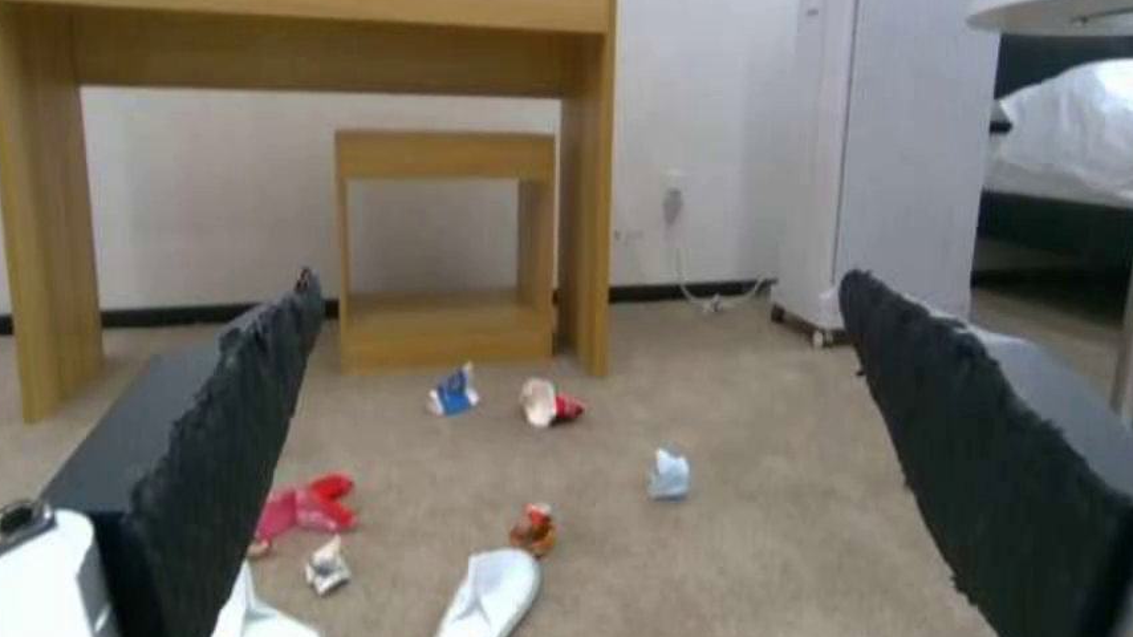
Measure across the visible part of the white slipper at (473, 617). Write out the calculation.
True size ≈ 8.9 cm
Edge pixels: (449, 606), (509, 634)
Size in pixels = √((509 - 449)² + (634 - 606)²) = 66 px
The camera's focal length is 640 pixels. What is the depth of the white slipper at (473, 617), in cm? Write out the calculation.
Depth = focal length × true size / size in pixels = 640 × 8.9 / 66 = 86.3 cm
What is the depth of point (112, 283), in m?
1.940
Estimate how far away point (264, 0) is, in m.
1.394
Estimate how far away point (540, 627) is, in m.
0.886
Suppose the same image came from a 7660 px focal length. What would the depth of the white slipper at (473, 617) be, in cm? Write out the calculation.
Depth = focal length × true size / size in pixels = 7660 × 8.9 / 66 = 1032.9 cm
